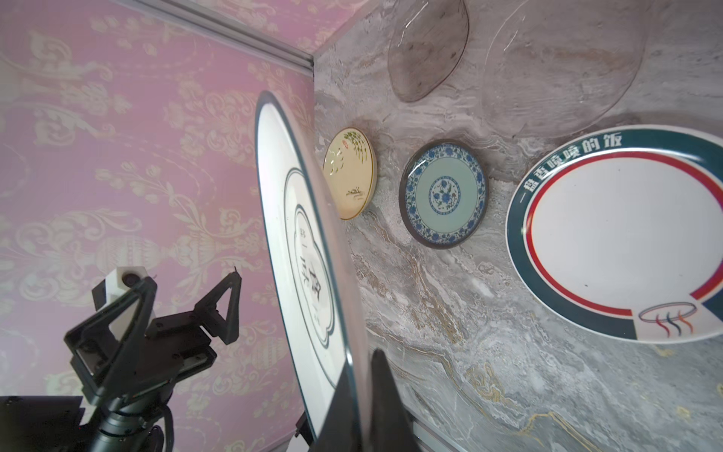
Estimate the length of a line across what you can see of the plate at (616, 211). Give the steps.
True span ~ 18.1 cm
Edges: (614, 128), (614, 337)
Apparent span = 337 - 128 = 209 px
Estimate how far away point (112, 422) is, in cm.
24.3
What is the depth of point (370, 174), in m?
0.51
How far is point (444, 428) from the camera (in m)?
0.40
